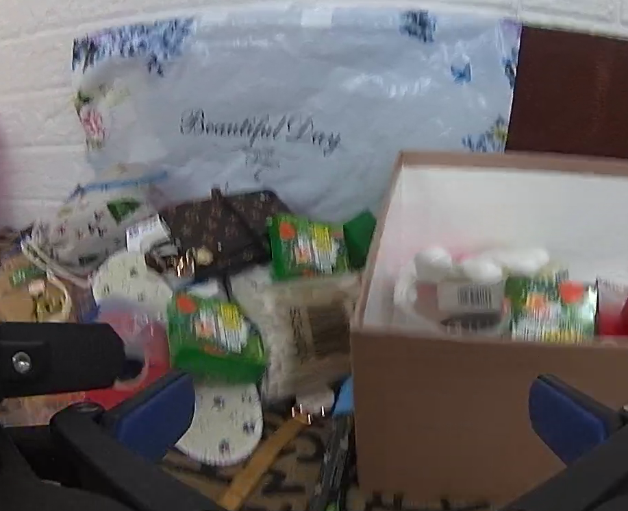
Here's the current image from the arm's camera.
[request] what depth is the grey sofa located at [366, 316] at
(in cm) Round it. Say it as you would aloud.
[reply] grey sofa not found
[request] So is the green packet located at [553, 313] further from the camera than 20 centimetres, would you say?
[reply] yes
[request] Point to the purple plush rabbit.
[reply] not in frame
